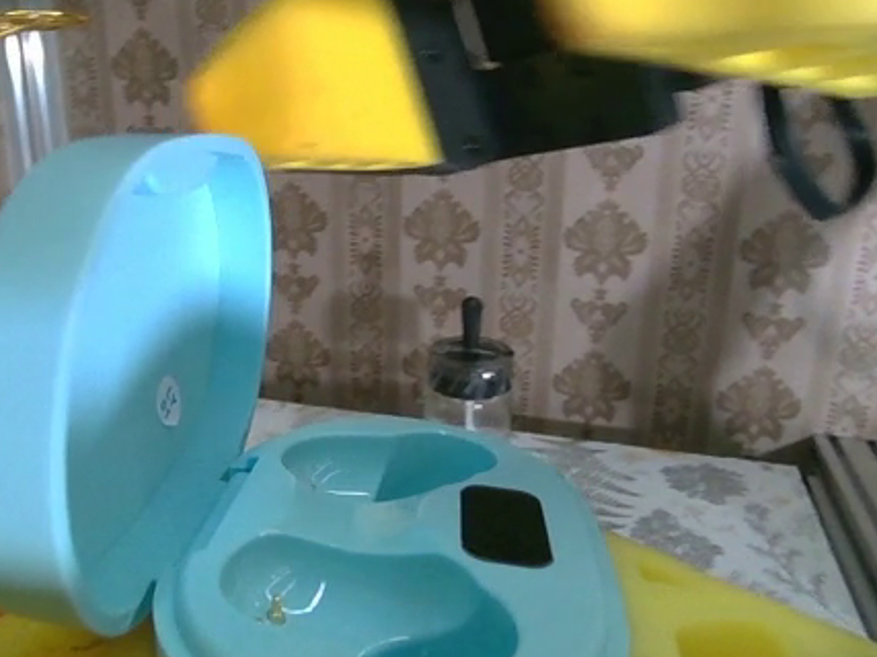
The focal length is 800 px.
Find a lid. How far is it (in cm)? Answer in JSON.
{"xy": [109, 339], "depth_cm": 6.9}
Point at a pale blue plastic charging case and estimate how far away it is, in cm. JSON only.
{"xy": [383, 600], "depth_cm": 7.0}
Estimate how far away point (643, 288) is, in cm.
67.8
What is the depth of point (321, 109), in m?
0.176
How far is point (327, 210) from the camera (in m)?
0.734
